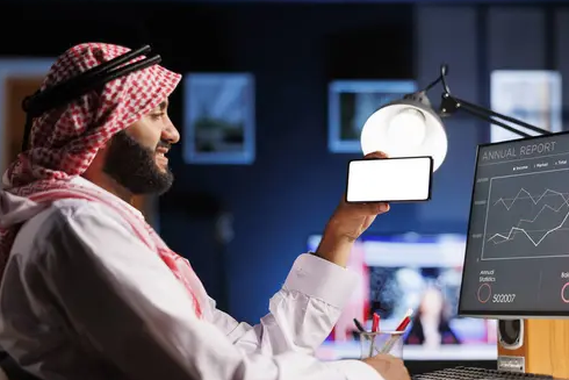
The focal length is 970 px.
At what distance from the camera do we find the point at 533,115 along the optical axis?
5.55 m

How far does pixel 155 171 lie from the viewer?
205cm

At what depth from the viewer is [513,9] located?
18.4 ft

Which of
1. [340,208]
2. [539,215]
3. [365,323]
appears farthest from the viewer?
[365,323]

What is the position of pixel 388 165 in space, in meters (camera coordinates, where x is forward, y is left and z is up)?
(1.90, -0.20, 0.05)

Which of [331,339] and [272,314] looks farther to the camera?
[331,339]

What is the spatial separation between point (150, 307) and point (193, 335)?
8 cm

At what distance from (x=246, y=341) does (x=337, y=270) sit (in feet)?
0.90

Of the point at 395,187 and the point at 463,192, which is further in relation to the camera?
the point at 463,192

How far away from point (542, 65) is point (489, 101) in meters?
0.38

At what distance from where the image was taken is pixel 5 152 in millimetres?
5352

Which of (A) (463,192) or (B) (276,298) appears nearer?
(B) (276,298)

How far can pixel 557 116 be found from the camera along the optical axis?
18.3 ft

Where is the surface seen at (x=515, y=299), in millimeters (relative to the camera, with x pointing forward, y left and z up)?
(1835, -437, -207)

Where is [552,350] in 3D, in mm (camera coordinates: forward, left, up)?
(1889, -522, -313)

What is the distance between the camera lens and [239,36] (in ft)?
18.3

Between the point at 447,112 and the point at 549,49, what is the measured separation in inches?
141

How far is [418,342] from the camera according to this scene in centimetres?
493

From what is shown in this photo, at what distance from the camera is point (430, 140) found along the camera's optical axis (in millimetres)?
2175

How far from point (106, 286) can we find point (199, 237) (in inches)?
156

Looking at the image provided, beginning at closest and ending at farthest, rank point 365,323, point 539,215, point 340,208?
point 539,215, point 340,208, point 365,323

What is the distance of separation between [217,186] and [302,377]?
4.01 metres

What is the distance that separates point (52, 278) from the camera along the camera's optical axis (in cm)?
153
